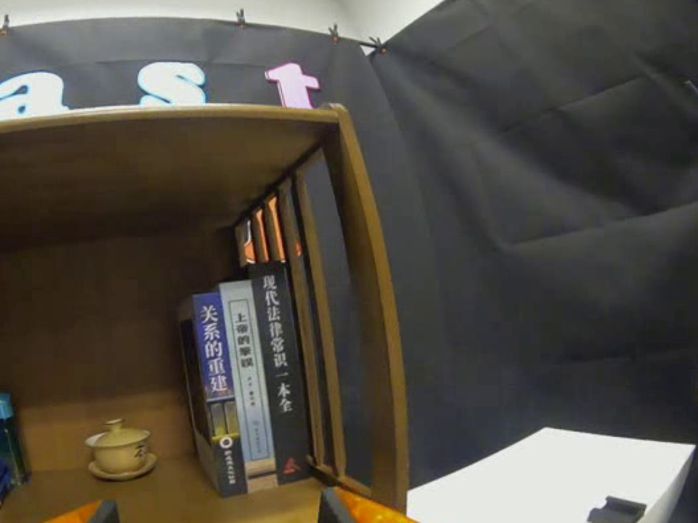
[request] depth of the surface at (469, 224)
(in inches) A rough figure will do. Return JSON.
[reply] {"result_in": 61}
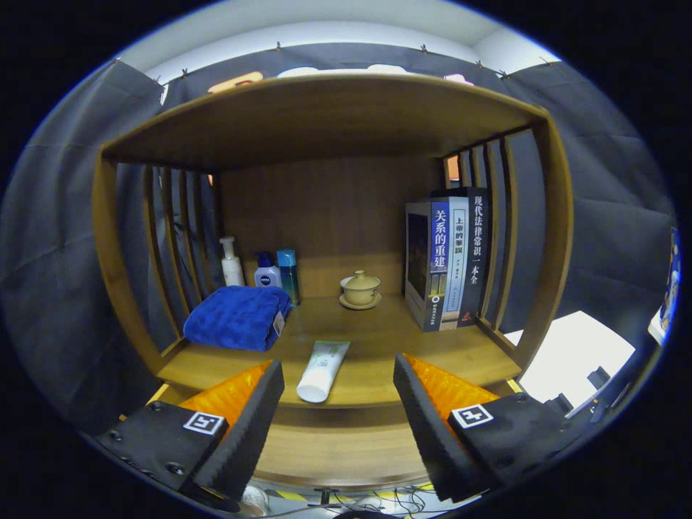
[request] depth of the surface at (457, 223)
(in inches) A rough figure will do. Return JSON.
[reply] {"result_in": 14}
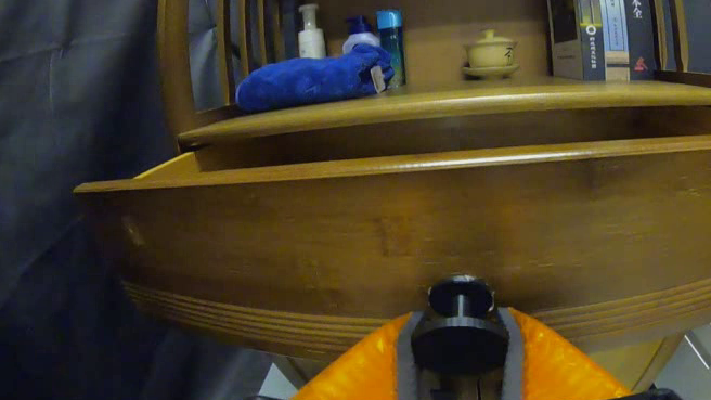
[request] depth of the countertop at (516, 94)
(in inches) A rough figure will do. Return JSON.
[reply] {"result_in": 10}
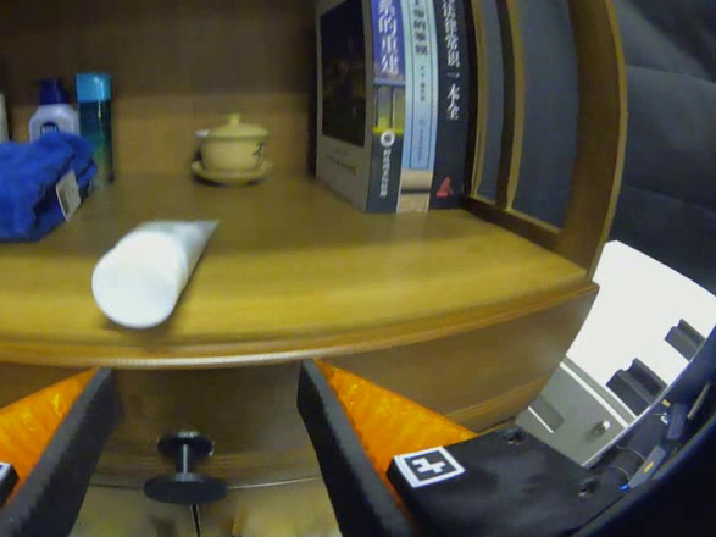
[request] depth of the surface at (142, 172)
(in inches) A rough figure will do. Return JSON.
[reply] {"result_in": 18}
